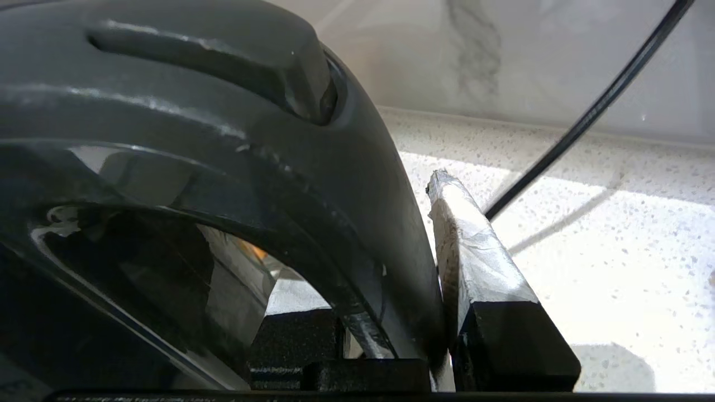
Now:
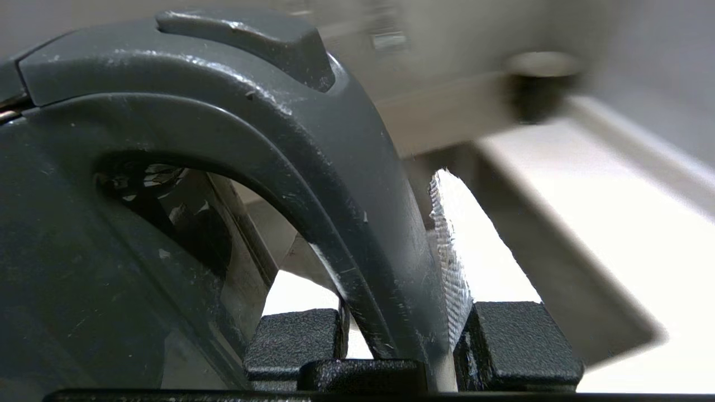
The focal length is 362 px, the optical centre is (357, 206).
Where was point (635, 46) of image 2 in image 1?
out of view
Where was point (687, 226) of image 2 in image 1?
[627, 223]
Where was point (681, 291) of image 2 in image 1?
[598, 334]
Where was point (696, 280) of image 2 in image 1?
[625, 314]
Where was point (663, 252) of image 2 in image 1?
[584, 266]
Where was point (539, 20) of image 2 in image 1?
out of view
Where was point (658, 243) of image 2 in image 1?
[579, 252]
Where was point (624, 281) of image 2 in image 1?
hidden
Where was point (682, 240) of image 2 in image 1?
[616, 246]
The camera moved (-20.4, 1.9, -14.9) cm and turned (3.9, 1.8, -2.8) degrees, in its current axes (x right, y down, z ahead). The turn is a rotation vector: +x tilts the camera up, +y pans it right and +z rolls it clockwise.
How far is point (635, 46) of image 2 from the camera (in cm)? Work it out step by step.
Same point in image 1: out of view, so can't triangulate
Depth ≈ 46.3 cm
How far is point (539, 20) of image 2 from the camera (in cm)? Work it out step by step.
Same point in image 1: out of view, so can't triangulate
Depth ≈ 59.6 cm
